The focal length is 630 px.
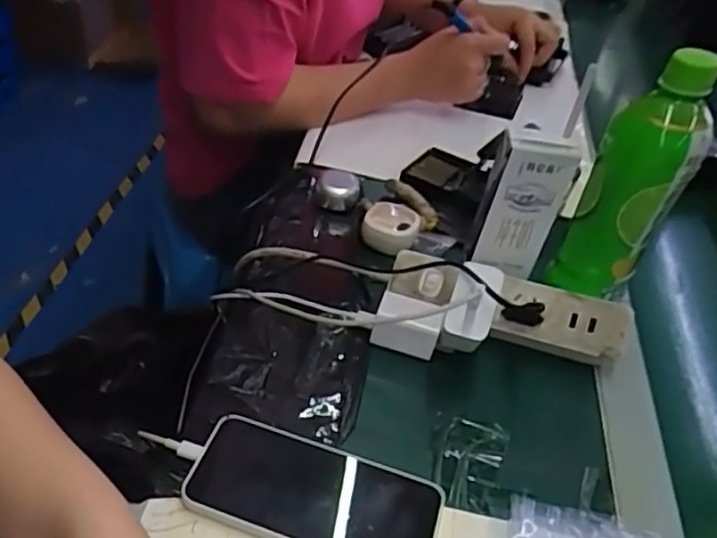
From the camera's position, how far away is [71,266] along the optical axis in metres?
1.561

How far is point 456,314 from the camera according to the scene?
1.514 ft

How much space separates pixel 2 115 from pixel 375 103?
1.511 m

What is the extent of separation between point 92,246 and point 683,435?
56.18 inches

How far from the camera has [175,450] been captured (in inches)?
15.85

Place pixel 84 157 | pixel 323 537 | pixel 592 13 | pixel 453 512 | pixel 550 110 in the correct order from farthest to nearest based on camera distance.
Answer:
pixel 84 157, pixel 592 13, pixel 550 110, pixel 453 512, pixel 323 537

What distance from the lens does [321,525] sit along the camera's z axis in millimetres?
369

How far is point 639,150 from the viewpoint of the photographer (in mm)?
471

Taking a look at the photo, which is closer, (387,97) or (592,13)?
(387,97)

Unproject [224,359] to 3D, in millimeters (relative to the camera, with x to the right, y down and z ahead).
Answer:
(-106, 71, 481)

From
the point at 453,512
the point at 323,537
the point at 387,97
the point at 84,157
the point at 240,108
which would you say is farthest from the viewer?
the point at 84,157

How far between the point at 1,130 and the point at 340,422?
5.926 feet

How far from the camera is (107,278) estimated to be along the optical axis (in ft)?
4.945

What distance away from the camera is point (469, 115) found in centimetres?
81.5

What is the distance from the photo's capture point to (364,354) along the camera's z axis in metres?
0.512

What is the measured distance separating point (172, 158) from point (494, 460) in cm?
64.3

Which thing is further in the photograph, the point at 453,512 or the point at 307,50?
the point at 307,50

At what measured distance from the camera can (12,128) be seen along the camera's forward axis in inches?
72.42

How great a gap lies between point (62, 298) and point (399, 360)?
1.221 m

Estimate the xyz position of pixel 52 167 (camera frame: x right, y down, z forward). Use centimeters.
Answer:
(-90.5, -29.9, 182.5)

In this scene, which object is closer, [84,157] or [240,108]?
[240,108]

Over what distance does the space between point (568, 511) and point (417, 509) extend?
9.9 cm

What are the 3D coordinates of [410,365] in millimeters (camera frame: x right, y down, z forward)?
(39, 78, 508)
